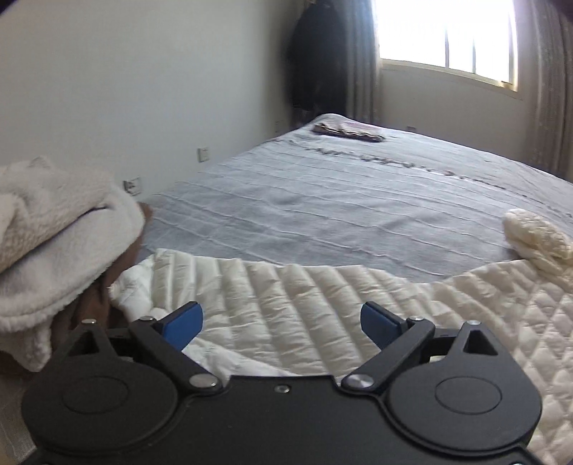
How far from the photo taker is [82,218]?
0.214m

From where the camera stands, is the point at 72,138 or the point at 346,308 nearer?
the point at 346,308

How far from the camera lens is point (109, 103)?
87.8 cm

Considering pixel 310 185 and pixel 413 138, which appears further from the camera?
pixel 413 138

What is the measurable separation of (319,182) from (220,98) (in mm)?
1227

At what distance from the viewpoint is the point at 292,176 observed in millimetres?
607

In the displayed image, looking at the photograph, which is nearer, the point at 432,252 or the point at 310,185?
the point at 432,252

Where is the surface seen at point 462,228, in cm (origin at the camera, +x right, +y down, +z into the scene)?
(33.8, -2.5, 40.9)

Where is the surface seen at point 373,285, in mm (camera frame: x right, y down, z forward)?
(97, 46, 263)

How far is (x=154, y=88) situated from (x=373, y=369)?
4.652 feet

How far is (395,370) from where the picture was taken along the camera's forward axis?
2.52 inches

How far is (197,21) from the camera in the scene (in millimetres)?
1053

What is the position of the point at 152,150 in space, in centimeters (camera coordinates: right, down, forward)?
(-64.2, -45.6, 117.1)

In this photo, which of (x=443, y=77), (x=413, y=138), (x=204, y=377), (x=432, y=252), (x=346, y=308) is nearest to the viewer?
(x=204, y=377)

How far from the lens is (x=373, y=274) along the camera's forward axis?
11.15 inches

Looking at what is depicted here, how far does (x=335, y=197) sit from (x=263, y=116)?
159.6 cm

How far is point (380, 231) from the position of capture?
1.306ft

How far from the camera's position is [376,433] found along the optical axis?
4.2cm

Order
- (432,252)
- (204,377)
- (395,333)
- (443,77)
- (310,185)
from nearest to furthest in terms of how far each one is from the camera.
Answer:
(204,377) → (395,333) → (432,252) → (310,185) → (443,77)

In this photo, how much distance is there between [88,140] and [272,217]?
99.0 cm

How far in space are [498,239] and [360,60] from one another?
208.1 centimetres

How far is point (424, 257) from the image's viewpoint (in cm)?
34.4

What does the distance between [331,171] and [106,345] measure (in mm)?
641
